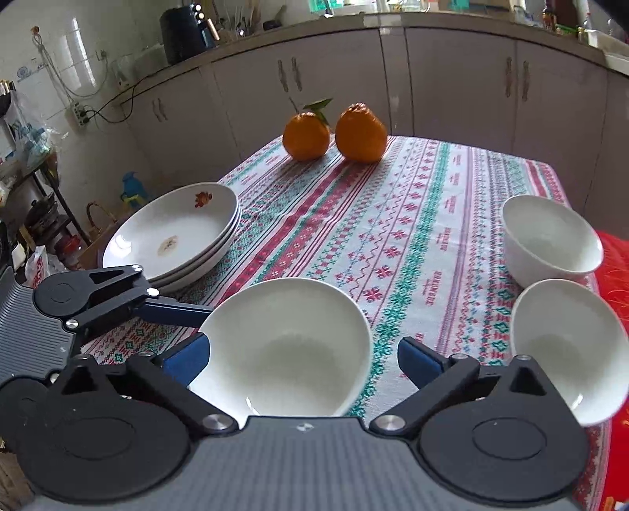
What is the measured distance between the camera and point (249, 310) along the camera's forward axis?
0.17m

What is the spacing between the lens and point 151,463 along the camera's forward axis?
0.04 m

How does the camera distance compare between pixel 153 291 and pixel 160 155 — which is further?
pixel 160 155

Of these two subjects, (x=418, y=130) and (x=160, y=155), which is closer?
(x=418, y=130)

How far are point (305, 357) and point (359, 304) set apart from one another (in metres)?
0.09

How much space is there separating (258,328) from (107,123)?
6.229 ft

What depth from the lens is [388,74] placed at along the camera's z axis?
2.680 ft

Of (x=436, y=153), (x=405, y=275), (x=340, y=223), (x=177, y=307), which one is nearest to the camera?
(x=177, y=307)

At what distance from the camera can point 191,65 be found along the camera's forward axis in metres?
1.04

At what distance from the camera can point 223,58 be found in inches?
38.55

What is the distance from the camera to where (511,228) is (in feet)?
0.74

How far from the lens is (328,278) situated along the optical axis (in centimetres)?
27.2

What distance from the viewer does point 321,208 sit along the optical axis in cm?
35.4

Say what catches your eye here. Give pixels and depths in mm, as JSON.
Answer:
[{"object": "glossy round white bowl", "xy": [285, 346], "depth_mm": 174}, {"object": "cabinets", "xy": [452, 83], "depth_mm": 738}]

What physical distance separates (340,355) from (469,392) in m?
0.09

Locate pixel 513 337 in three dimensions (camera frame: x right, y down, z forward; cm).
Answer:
(12.0, 3.9, 13.4)

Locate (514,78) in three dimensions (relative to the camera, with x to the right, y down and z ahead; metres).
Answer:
(0.683, -0.622, 0.606)

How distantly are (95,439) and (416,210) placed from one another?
348mm
